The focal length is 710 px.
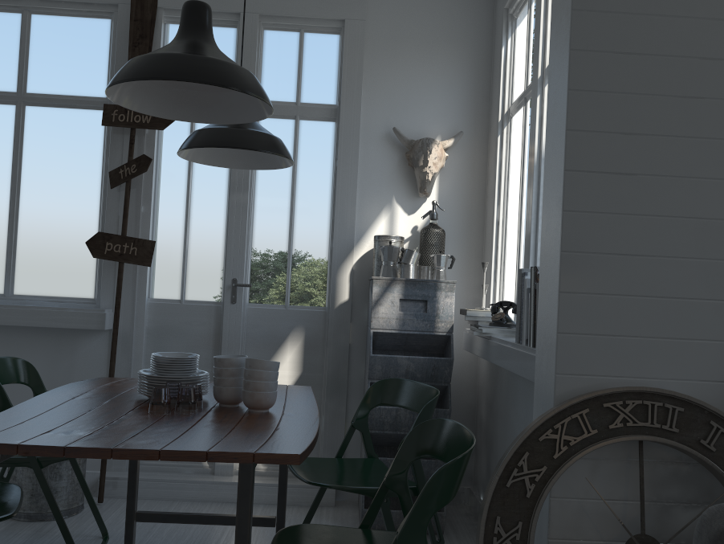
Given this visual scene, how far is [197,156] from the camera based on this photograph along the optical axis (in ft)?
13.8

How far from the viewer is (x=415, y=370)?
4221mm

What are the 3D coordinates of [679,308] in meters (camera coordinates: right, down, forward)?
(1.16, 0.13, 2.58)

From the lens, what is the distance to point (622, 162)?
259 cm

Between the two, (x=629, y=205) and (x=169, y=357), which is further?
(x=169, y=357)

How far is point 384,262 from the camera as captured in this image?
180 inches

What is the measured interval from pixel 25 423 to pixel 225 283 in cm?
250

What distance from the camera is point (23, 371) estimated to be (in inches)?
152

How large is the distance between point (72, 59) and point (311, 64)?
1.65 metres

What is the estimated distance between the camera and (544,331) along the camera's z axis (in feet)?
8.96

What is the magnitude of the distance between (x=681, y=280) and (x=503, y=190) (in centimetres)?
207

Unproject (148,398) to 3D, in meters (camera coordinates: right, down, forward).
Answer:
(-0.91, 0.54, 3.04)

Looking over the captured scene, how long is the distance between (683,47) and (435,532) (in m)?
2.97

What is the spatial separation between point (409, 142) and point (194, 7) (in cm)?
227

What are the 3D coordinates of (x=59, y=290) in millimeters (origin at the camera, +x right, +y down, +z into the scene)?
(-2078, 127, 4922)

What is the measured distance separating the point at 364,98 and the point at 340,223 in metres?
0.89

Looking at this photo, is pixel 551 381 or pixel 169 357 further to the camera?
pixel 169 357

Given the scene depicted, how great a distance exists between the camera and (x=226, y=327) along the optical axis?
486cm

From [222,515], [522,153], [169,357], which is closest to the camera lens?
[169,357]

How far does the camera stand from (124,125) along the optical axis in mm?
4760

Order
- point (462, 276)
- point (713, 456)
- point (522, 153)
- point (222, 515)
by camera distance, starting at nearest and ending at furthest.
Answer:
point (713, 456) < point (222, 515) < point (522, 153) < point (462, 276)

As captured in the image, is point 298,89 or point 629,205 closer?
point 629,205

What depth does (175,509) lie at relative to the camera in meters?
4.48
